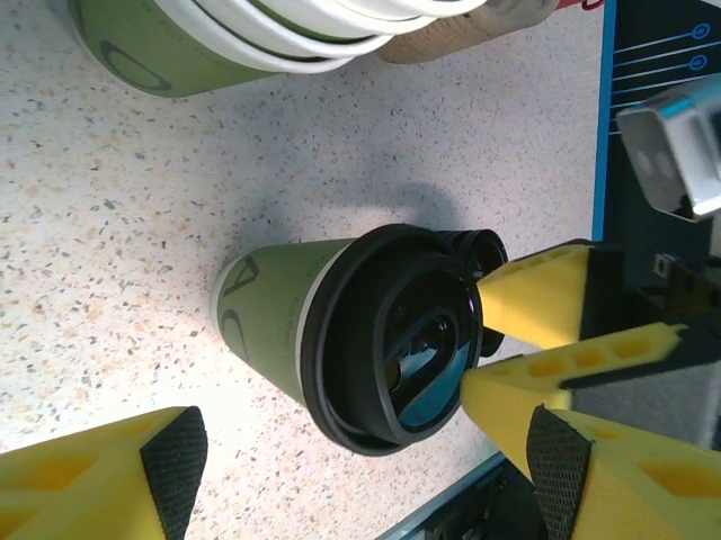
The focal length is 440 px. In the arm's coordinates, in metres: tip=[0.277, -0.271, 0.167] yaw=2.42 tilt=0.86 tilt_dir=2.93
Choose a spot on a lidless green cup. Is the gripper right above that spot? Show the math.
Lidless green cup: pixel (128, 34)
Going straight down, the gripper lands at: (130, 320)
Offset right in the picture ≈ -0.015 m
Offset up in the picture ≈ 0.104 m
Picture right, in the arm's axes = (cos(yaw), sin(yaw)) = (cos(2.42), sin(2.42)) = (-0.751, 0.661)
Picture up, in the arm's axes = (-sin(yaw), cos(yaw)) = (-0.661, -0.751)
Move = offset right × picture right + offset up × picture up = -0.015 × (-0.751, 0.661) + 0.104 × (-0.661, -0.751) = (-0.057, -0.088) m
Goal = tip + move = (0.277, -0.271) + (-0.057, -0.088) = (0.220, -0.359) m
Length of the move = √((-0.057)² + (-0.088)²) = 0.105 m
Lined up (within 0.02 m)? 0.105 ≥ 0.02, so no
